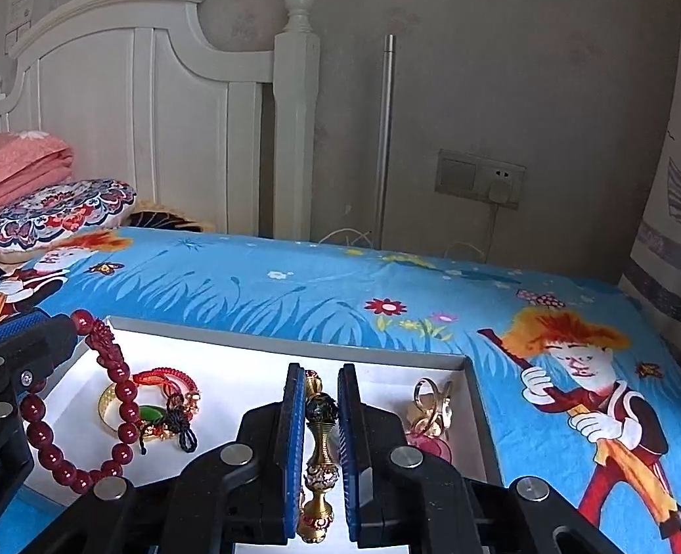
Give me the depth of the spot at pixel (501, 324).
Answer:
39.2 centimetres
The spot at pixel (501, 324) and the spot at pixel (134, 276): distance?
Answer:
40.9 centimetres
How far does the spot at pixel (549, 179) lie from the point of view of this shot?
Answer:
71.5 centimetres
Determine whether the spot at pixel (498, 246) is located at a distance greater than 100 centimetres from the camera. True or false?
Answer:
False
